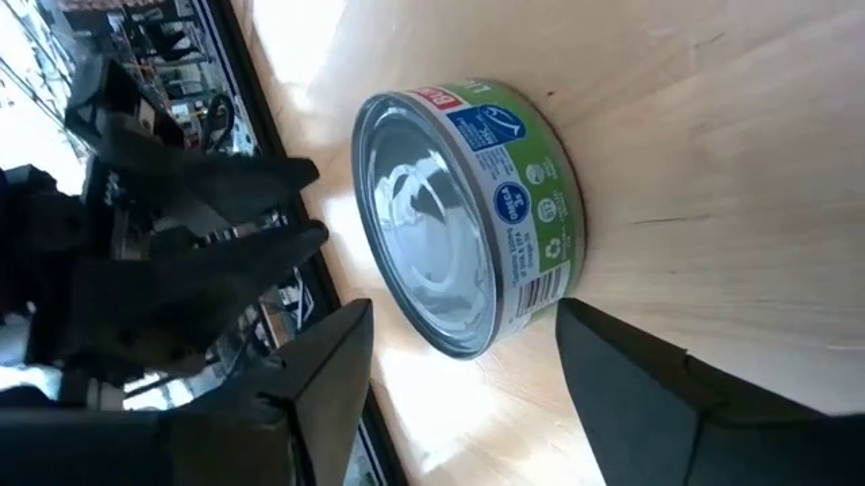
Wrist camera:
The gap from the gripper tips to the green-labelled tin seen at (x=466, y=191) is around 3 cm.
